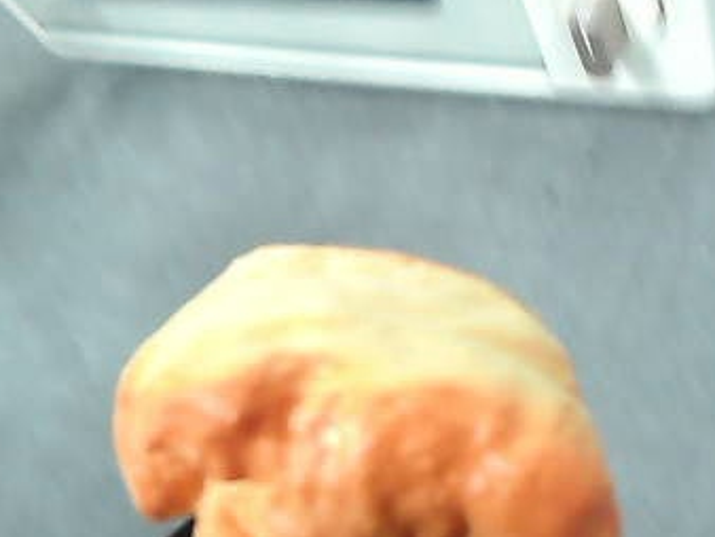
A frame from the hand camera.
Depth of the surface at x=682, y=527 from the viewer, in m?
About 0.313 metres from the camera.
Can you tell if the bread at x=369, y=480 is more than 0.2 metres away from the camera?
No.
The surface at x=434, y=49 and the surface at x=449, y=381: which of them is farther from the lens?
The surface at x=434, y=49, it's more distant.
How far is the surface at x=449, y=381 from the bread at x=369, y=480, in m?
~0.011 metres
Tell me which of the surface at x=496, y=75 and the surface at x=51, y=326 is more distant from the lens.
The surface at x=51, y=326 is further away.
